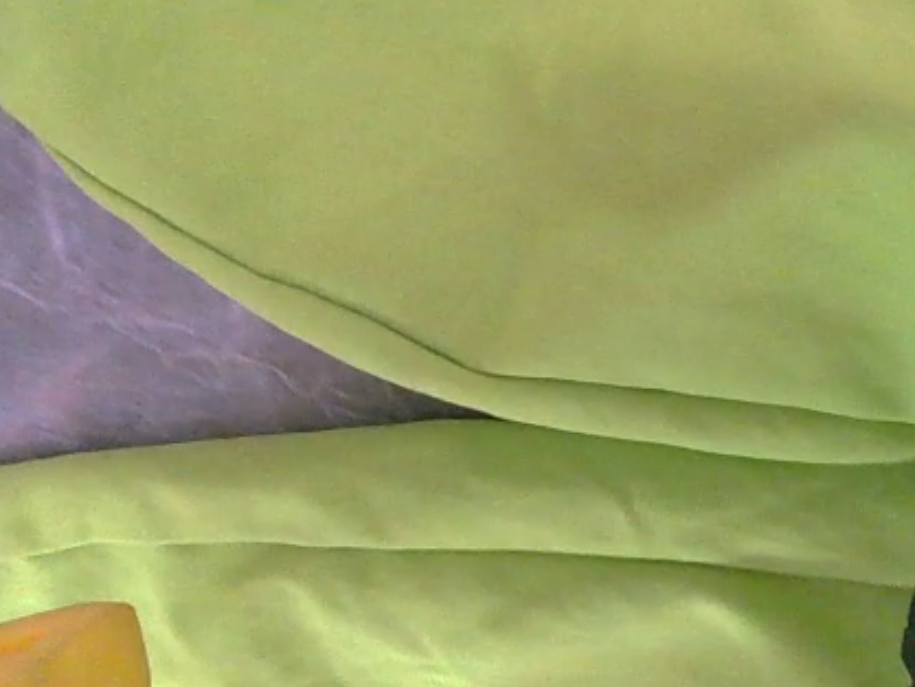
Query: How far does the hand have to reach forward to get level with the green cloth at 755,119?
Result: approximately 0.043 m
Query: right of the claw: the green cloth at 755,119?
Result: yes
